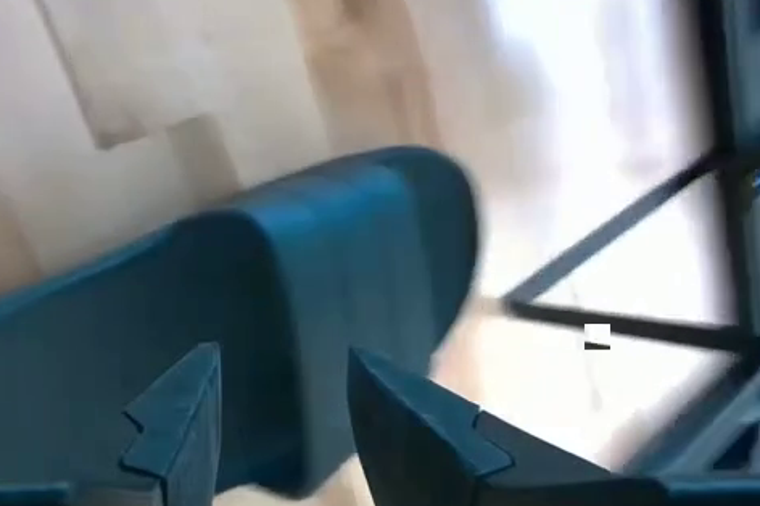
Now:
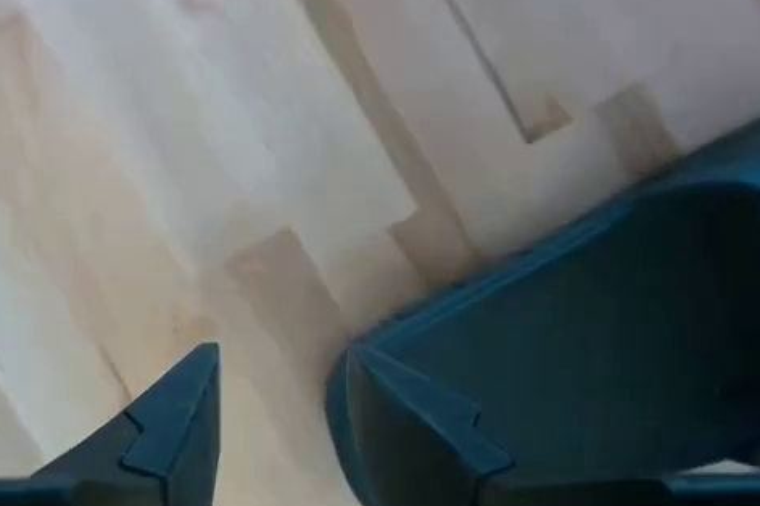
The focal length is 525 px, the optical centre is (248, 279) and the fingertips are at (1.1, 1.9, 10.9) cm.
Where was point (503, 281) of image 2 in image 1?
[46, 289]
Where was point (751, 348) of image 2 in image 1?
[270, 374]
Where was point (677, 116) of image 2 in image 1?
[241, 150]
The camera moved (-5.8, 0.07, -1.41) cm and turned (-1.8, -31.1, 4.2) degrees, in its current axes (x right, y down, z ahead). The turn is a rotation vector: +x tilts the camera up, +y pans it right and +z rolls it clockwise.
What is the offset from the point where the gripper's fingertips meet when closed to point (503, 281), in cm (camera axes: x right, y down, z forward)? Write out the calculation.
Match in image 1: (46, 289)
Lens distortion: small
With the camera's turn undone = (46, 289) rotated by (1.8, 31.1, -4.2) degrees = (341, 276)
Shift in x = 341 - 503 = -162 px
Pixels from centre = 341 - 248 = 93 px
Depth = (focal length × move right - pixels from centre × move ahead) / shift = (525 × (-5.8) - 93 × (-1.41)) / (-162) = (-3045 - (-131.13)) / (-162) = -2913.87 / (-162) = 18.0 cm
Right of the camera = (x - centre x) × depth / focal length = (503 - 248) × 18.0 / 525 = 8.7 cm
Down from the camera = (y - centre y) × depth / focal length = (281 - 279) × 18.0 / 525 = 0.1 cm
Offset = (right, down, depth) - fingertips = (8.7, 0.1, 18.0) - (1.1, 1.9, 10.9) = (7.6, -1.8, 7.1) cm
Between the fingers? no
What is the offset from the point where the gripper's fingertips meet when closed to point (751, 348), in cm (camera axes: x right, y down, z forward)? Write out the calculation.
Match in image 1: (270, 374)
Lens distortion: small
With the camera's turn undone = (270, 374) rotated by (1.8, 31.1, -4.2) degrees = (603, 360)
Shift in x = 603 - 751 = -148 px
Pixels from centre = 603 - 248 = 355 px
Depth = (focal length × move right - pixels from centre × move ahead) / shift = (525 × (-5.8) - 355 × (-1.41)) / (-148) = (-3045 - (-500.55)) / (-148) = -2544.45 / (-148) = 17.2 cm
Right of the camera ≈ 16.7 cm
Down from the camera ≈ 2.3 cm
Offset = (right, down, depth) - fingertips = (16.7, 2.3, 17.2) - (1.1, 1.9, 10.9) = (15.6, 0.4, 6.3) cm
Between the fingers? no
